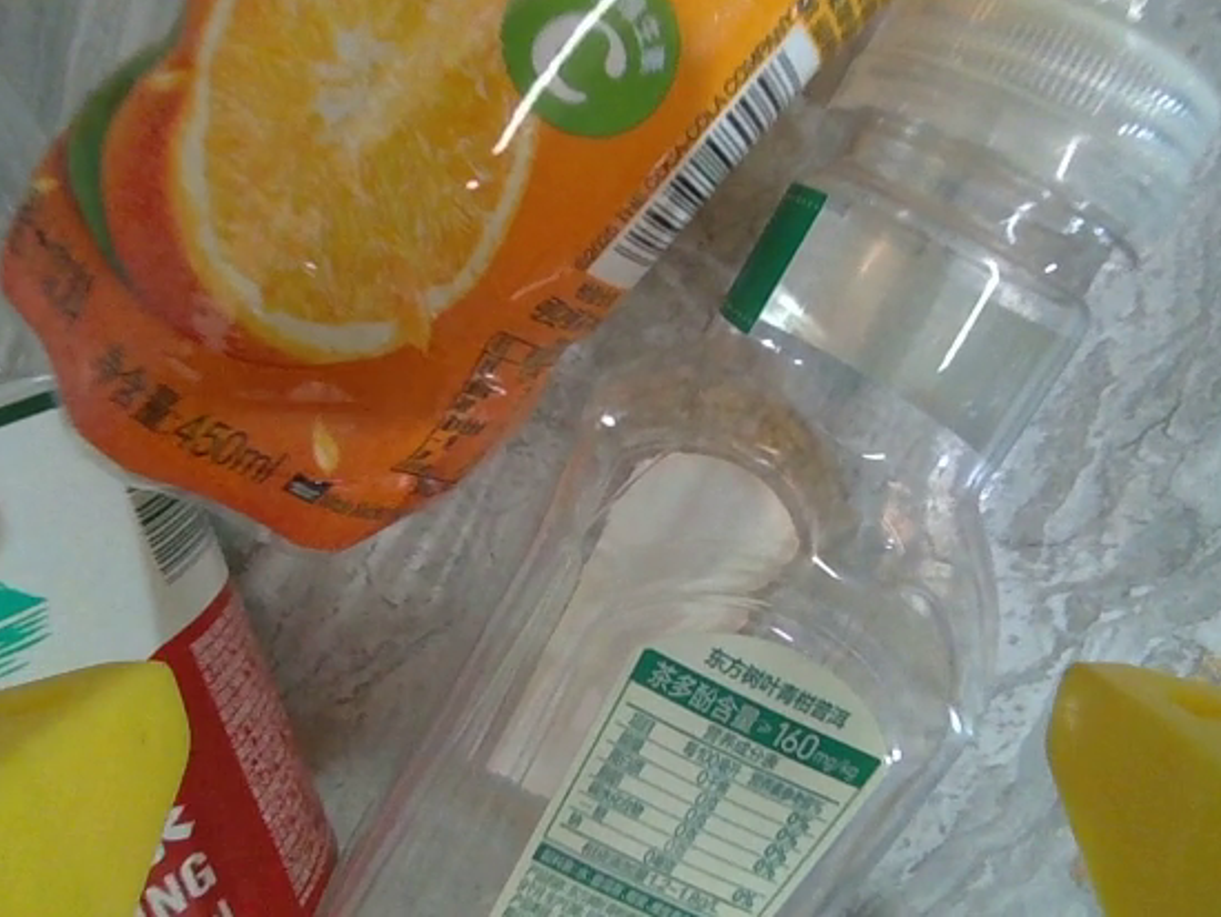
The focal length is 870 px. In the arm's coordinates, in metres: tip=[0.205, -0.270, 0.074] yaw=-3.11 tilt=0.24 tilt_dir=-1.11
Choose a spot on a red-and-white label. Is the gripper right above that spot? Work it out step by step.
Red-and-white label: at (243, 762)
Where the gripper would land: (615, 702)
Offset right in the image ≈ -0.056 m
Offset up in the image ≈ -0.027 m
Image right, in the arm's axes = (cos(yaw), sin(yaw)) = (cos(-3.11), sin(-3.11)) = (-1.000, -0.032)
Image up, in the arm's axes = (-sin(yaw), cos(yaw)) = (0.032, -1.000)
Move = offset right · image right + offset up · image up = -0.056 · (-1.000, -0.032) + (-0.027) · (0.032, -1.000) = (0.055, 0.029) m
Goal = tip + move = (0.205, -0.270) + (0.055, 0.029) = (0.260, -0.241) m
Distance to move = √(0.055² + 0.029²) = 0.062 m
Lined up (within 0.02 m)? 0.062 ≥ 0.02, so no
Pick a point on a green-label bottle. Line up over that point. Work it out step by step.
Green-label bottle: at (771, 631)
Where the gripper would land: (615, 702)
Offset right in the image ≈ 0.017 m
Offset up in the image ≈ 0.007 m
Image right, in the arm's axes = (cos(yaw), sin(yaw)) = (cos(-3.11), sin(-3.11)) = (-1.000, -0.032)
Image up, in the arm's axes = (-sin(yaw), cos(yaw)) = (0.032, -1.000)
Move = offset right · image right + offset up · image up = 0.017 · (-1.000, -0.032) + 0.007 · (0.032, -1.000) = (-0.017, -0.008) m
Goal = tip + move = (0.205, -0.270) + (-0.017, -0.008) = (0.188, -0.278) m
Distance to move = √((-0.017)² + (-0.008)²) = 0.019 m
Already lined up (within 0.02 m)? 0.019 < 0.02, so yes
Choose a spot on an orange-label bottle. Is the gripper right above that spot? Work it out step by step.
Orange-label bottle: at (436, 140)
Where the gripper would land: (615, 702)
Offset right in the image ≈ -0.016 m
Offset up in the image ≈ 0.059 m
Image right, in the arm's axes = (cos(yaw), sin(yaw)) = (cos(-3.11), sin(-3.11)) = (-1.000, -0.032)
Image up, in the arm's axes = (-sin(yaw), cos(yaw)) = (0.032, -1.000)
Move = offset right · image right + offset up · image up = -0.016 · (-1.000, -0.032) + 0.059 · (0.032, -1.000) = (0.018, -0.058) m
Goal = tip + move = (0.205, -0.270) + (0.018, -0.058) = (0.223, -0.328) m
Distance to move = √(0.018² + (-0.058)²) = 0.061 m
Lined up (within 0.02 m)? 0.061 ≥ 0.02, so no
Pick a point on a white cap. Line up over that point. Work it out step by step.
White cap: at (1035, 98)
Where the gripper would land: (615, 702)
Offset right in the image ≈ 0.043 m
Offset up in the image ≈ 0.063 m
Image right, in the arm's axes = (cos(yaw), sin(yaw)) = (cos(-3.11), sin(-3.11)) = (-1.000, -0.032)
Image up, in the arm's axes = (-sin(yaw), cos(yaw)) = (0.032, -1.000)
Move = offset right · image right + offset up · image up = 0.043 · (-1.000, -0.032) + 0.063 · (0.032, -1.000) = (-0.041, -0.064) m
Goal = tip + move = (0.205, -0.270) + (-0.041, -0.064) = (0.164, -0.334) m
Distance to move = √((-0.041)² + (-0.064)²) = 0.076 m
Already lined up (within 0.02 m)? 0.076 ≥ 0.02, so no
